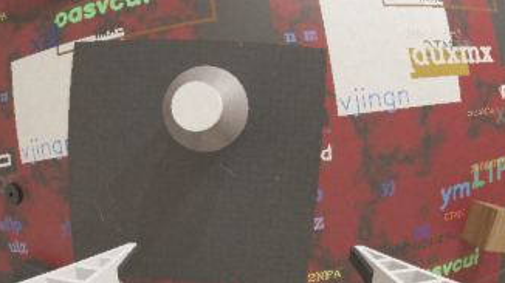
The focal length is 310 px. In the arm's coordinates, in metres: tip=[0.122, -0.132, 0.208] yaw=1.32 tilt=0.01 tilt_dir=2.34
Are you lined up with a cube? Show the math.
Cube: at (491, 226)
Where the gripper would land: (245, 175)
Gap right in the picture ≈ 0.292 m
Gap up in the picture ≈ -0.057 m
Picture right, in the arm's axes = (cos(yaw), sin(yaw)) = (cos(1.32), sin(1.32)) = (0.248, 0.969)
Picture up, in the arm's axes = (-sin(yaw), cos(yaw)) = (-0.969, 0.248)
Move = gap right × picture right + gap up × picture up = 0.292 × (0.248, 0.969) + (-0.057) × (-0.969, 0.248) = (0.128, 0.269) m
Target = tip + move = (0.122, -0.132) + (0.128, 0.269) = (0.250, 0.137) m
Length of the move = √(0.128² + 0.269²) = 0.298 m
Lined up (within 0.02 m)? 0.298 ≥ 0.02, so no
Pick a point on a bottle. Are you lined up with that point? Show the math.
Bottle: at (205, 109)
Where the gripper would land: (245, 175)
Gap right in the picture ≈ -0.025 m
Gap up in the picture ≈ 0.065 m
Picture right, in the arm's axes = (cos(yaw), sin(yaw)) = (cos(1.32), sin(1.32)) = (0.248, 0.969)
Picture up, in the arm's axes = (-sin(yaw), cos(yaw)) = (-0.969, 0.248)
Move = gap right × picture right + gap up × picture up = -0.025 × (0.248, 0.969) + 0.065 × (-0.969, 0.248) = (-0.069, -0.008) m
Target = tip + move = (0.122, -0.132) + (-0.069, -0.008) = (0.053, -0.140) m
Length of the move = √((-0.069)² + (-0.008)²) = 0.069 m
Lined up (within 0.02 m)? 0.069 ≥ 0.02, so no
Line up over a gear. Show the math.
Gear: at (13, 194)
Where the gripper would land: (245, 175)
Gap right in the picture ≈ -0.295 m
Gap up in the picture ≈ -0.032 m
Picture right, in the arm's axes = (cos(yaw), sin(yaw)) = (cos(1.32), sin(1.32)) = (0.248, 0.969)
Picture up, in the arm's axes = (-sin(yaw), cos(yaw)) = (-0.969, 0.248)
Move = gap right × picture right + gap up × picture up = -0.295 × (0.248, 0.969) + (-0.032) × (-0.969, 0.248) = (-0.042, -0.294) m
Target = tip + move = (0.122, -0.132) + (-0.042, -0.294) = (0.080, -0.426) m
Length of the move = √((-0.042)² + (-0.294)²) = 0.297 m
Lined up already (within 0.02 m)? 0.297 ≥ 0.02, so no
